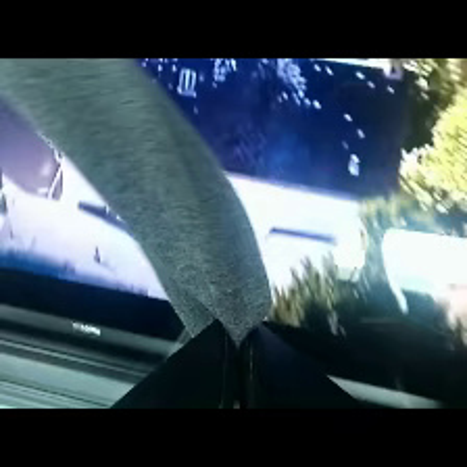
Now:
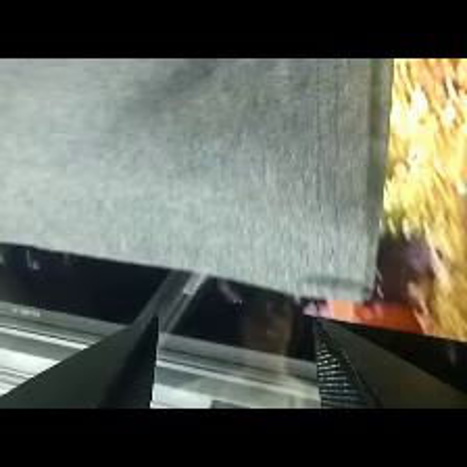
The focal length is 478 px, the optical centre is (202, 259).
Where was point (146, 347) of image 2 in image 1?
on the gripper
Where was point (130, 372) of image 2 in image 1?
on the gripper
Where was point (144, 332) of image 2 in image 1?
on the gripper
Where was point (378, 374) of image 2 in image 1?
on the gripper
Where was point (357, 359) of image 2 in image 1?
on the gripper
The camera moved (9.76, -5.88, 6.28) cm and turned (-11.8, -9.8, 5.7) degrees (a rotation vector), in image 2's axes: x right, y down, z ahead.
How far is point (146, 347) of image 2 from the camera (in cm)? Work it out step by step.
In image 1: it moves with the camera, so can't triangulate
Estimated depth ≈ 15.1 cm
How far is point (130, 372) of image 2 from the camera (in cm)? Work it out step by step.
In image 1: it moves with the camera, so can't triangulate
Estimated depth ≈ 13.7 cm
